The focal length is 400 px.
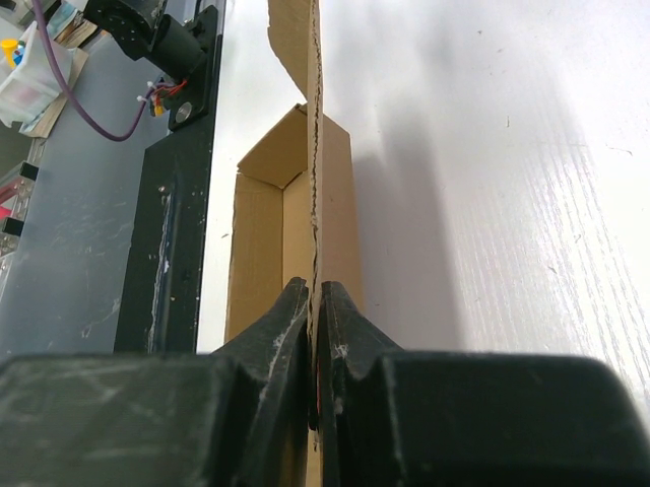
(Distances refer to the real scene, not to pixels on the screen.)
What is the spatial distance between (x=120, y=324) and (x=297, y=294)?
40.3cm

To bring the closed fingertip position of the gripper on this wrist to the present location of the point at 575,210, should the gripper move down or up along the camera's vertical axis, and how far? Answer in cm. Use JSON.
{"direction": "up", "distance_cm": 3.6}

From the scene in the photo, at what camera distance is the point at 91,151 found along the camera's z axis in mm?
657

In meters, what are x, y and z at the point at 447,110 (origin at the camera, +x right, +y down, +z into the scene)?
(0.095, -0.100, 0.304)

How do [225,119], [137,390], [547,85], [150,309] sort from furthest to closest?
[225,119] → [150,309] → [547,85] → [137,390]

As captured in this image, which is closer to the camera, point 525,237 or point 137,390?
point 137,390

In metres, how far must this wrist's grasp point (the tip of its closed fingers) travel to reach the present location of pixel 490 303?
0.14

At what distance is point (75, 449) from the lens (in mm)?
30

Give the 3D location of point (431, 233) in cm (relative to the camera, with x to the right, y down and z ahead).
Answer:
(7.6, -0.5, 27.9)

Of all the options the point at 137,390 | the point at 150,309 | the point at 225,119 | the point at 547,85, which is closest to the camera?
the point at 137,390

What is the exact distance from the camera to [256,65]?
1.540 feet

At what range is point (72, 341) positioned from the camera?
500 millimetres

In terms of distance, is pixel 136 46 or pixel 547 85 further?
pixel 136 46

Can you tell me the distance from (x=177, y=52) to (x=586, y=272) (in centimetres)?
50.7

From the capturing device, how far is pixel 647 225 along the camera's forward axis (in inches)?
8.34

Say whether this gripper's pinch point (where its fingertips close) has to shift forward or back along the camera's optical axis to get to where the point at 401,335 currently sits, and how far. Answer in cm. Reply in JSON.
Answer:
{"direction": "forward", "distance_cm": 11.8}

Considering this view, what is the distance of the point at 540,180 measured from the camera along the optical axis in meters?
0.25

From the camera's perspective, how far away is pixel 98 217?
570 mm

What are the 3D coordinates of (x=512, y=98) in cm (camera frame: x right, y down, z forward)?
(13.3, -9.9, 27.7)

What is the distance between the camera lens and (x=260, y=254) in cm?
32.7

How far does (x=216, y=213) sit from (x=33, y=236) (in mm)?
470

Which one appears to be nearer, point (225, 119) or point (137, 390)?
point (137, 390)

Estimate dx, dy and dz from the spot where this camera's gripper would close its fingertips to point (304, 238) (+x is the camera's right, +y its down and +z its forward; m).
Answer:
(-0.013, -0.020, 0.179)

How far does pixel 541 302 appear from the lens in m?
0.23

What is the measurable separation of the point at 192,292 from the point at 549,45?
368 millimetres

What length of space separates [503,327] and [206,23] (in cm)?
55.2

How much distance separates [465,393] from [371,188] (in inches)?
11.57
